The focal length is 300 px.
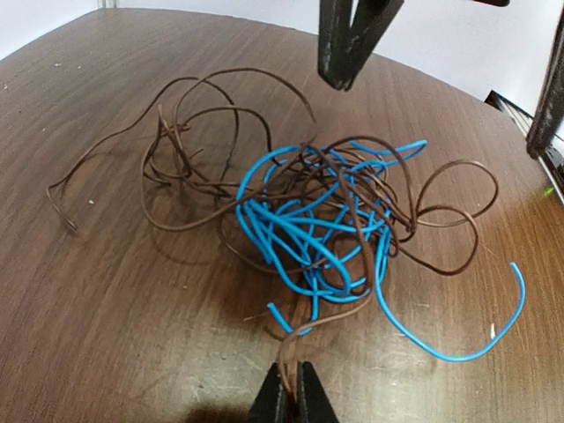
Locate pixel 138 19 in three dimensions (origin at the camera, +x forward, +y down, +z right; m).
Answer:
(0.305, -0.273, -0.205)

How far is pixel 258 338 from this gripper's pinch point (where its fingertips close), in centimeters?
2.1

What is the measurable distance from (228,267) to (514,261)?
18.8 centimetres

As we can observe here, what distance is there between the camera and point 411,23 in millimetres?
353

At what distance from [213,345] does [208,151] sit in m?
0.109

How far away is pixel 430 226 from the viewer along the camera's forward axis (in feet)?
0.545

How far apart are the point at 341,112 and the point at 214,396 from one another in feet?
0.694

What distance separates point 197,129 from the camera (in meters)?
0.177

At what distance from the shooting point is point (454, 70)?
1.295ft

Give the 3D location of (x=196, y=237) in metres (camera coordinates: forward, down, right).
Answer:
(0.130, 0.008, -0.042)

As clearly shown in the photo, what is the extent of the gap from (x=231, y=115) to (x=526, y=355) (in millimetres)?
243

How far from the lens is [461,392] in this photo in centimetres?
10.6

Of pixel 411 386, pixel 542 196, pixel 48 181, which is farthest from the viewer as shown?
pixel 542 196

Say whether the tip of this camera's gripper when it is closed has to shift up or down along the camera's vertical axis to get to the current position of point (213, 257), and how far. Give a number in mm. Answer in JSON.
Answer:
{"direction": "up", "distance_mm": 37}

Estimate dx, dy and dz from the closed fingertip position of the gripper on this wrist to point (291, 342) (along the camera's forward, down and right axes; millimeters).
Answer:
(16, -5, 0)

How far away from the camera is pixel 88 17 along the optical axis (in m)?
0.307

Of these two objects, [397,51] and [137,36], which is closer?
[137,36]

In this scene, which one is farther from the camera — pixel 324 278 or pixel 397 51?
pixel 397 51

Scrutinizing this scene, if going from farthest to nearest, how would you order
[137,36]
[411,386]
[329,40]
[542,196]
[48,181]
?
[137,36]
[542,196]
[48,181]
[411,386]
[329,40]

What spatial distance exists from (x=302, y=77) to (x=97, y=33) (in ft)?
0.888

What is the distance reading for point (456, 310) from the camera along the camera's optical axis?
133mm

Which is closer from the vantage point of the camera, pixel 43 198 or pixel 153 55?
pixel 43 198

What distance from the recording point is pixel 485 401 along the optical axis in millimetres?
104

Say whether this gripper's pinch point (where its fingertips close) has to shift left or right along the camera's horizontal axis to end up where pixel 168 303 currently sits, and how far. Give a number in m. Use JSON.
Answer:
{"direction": "left", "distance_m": 0.049}

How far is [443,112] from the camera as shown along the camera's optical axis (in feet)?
0.925

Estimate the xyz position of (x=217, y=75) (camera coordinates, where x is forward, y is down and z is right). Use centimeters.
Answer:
(22.6, -12.2, -6.1)

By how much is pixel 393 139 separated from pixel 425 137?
0.042 metres
